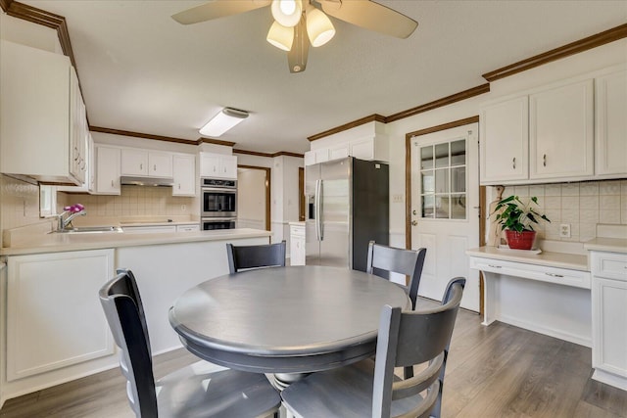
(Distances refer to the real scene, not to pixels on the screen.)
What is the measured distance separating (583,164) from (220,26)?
2.84m

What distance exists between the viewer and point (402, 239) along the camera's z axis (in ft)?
12.3

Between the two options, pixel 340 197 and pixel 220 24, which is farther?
pixel 340 197

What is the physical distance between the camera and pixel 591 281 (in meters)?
1.89

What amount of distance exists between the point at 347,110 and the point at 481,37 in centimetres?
172

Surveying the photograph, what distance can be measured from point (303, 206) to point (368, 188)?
3.10 meters

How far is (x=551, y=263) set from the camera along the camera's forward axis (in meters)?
2.12

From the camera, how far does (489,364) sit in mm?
2059

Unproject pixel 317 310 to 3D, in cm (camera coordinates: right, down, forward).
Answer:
(2, 38, 105)

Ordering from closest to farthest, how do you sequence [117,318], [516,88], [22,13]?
[117,318]
[22,13]
[516,88]

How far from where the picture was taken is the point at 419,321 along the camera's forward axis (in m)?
0.70

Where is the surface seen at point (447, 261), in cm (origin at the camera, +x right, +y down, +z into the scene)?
(155, 61, 327)

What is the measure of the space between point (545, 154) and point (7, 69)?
3.73 metres

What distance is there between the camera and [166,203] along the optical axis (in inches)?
204

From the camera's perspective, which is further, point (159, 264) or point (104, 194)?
point (104, 194)

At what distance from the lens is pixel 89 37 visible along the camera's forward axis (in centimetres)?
209

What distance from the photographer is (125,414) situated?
157 centimetres

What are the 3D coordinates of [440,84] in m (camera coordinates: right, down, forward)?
(1.30, -1.27, 2.88)

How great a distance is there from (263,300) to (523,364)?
2.10 metres

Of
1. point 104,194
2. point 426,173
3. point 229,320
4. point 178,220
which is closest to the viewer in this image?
point 229,320

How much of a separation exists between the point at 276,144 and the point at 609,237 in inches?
187

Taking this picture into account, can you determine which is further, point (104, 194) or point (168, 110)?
point (104, 194)

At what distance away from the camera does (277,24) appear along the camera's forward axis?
142 cm
